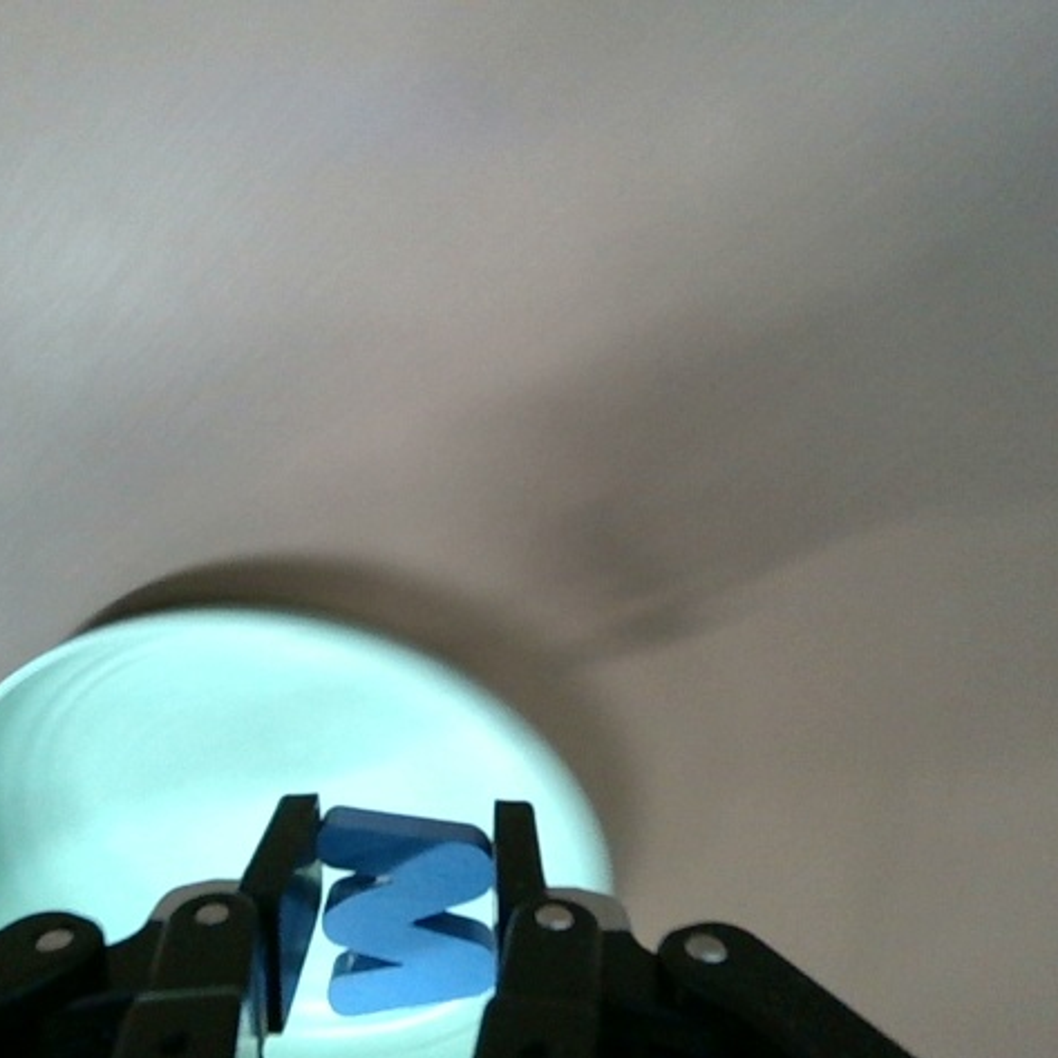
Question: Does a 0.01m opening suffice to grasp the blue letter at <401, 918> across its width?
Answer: No.

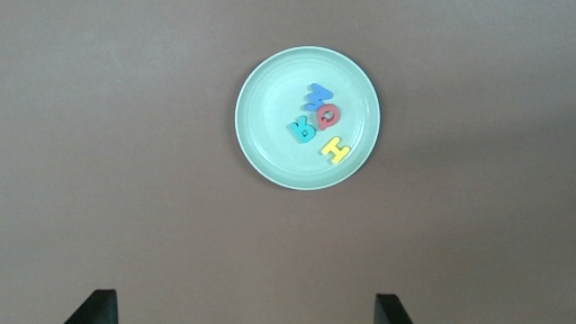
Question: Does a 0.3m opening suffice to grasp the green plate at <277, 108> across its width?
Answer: Yes.

